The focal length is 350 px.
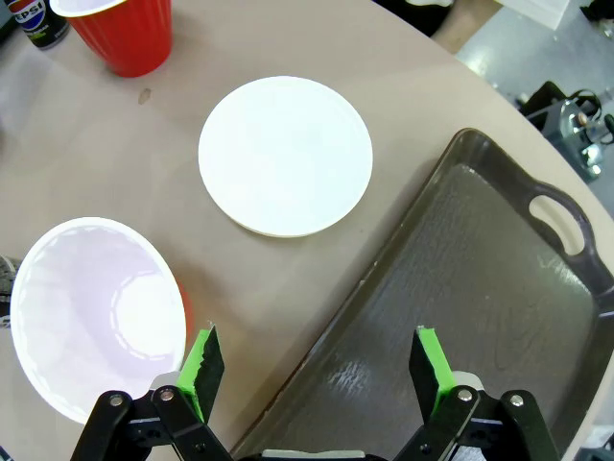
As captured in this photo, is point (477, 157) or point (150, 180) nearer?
point (150, 180)

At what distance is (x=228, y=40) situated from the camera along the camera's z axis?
281 mm

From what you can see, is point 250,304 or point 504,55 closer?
point 250,304

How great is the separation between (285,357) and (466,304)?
15.2cm

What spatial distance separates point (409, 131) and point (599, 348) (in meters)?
0.317

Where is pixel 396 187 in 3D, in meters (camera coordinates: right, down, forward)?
(0.072, -0.041, 0.276)

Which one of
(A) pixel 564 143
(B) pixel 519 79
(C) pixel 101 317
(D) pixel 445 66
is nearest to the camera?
(C) pixel 101 317

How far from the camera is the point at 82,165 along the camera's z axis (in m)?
0.245

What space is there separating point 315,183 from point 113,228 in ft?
0.410

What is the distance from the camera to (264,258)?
0.253 m

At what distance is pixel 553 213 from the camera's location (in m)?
0.297

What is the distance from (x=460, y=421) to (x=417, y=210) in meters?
0.207

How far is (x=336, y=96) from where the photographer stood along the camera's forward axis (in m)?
0.227

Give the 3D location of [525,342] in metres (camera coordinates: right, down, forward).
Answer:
(0.199, 0.096, 0.266)

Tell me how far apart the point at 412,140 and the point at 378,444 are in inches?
9.99

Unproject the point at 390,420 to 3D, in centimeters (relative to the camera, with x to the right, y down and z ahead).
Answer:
(6.5, 14.2, 24.1)

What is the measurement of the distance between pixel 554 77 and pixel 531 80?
0.255 m

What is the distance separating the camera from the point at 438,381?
9.7cm

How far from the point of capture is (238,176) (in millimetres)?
212

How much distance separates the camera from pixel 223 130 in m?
0.214

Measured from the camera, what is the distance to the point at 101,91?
257 mm

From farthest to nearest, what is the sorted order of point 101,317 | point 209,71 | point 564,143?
1. point 564,143
2. point 209,71
3. point 101,317

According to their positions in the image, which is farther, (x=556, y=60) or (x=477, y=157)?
(x=556, y=60)
